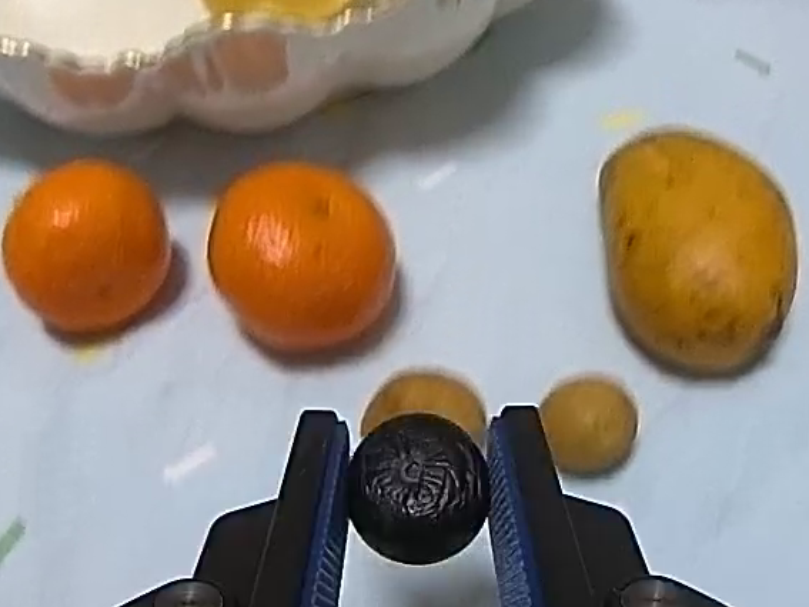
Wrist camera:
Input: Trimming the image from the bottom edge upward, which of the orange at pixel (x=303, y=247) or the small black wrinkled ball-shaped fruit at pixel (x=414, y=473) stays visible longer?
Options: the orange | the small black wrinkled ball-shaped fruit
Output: the orange
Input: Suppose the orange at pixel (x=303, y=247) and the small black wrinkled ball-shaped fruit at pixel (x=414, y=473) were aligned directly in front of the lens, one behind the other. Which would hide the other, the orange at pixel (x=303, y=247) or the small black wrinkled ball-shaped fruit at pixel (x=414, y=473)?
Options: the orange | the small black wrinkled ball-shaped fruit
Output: the small black wrinkled ball-shaped fruit
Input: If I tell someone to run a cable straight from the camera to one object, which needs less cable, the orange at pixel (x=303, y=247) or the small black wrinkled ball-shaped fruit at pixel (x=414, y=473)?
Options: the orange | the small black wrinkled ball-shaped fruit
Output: the small black wrinkled ball-shaped fruit
